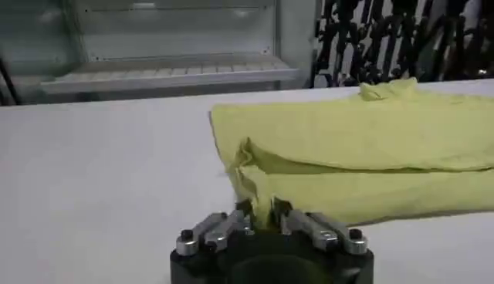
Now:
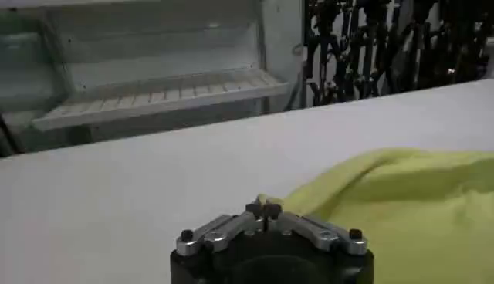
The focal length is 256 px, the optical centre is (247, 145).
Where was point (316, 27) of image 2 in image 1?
[335, 14]
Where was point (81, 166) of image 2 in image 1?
[60, 121]
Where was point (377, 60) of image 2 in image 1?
[400, 55]
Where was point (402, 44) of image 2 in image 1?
[431, 40]
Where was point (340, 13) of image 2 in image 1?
[362, 0]
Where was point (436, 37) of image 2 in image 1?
[471, 35]
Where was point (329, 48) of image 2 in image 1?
[348, 36]
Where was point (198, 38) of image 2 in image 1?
[213, 18]
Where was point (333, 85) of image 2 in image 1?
[347, 76]
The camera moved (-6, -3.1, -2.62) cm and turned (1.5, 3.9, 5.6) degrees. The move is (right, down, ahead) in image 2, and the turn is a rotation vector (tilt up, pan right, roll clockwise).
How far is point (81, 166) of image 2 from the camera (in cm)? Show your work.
Same point in image 1: (60, 121)
Lens distortion: small
Without the rotation = (60, 121) rotated by (-1.5, -3.9, -5.6) degrees = (31, 147)
Parallax in x = 31 - 81 = -50 px
Pixels from centre = 31 - 247 = -216 px
Depth = (focal length * move right - pixels from centre * move ahead) / parallax = (256 * (-6) - (-216) * (-2.62)) / (-50) = (-1536 - 565.92) / (-50) = -2101.92 / (-50) = 42.0 cm
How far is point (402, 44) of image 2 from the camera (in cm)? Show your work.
Same point in image 1: (431, 40)
Lens distortion: small
Without the rotation = (431, 40) rotated by (-1.5, -3.9, -5.6) degrees = (394, 36)
Parallax in x = 394 - 402 = -8 px, too small to triangulate
Depth by eye ~ 134.1 cm
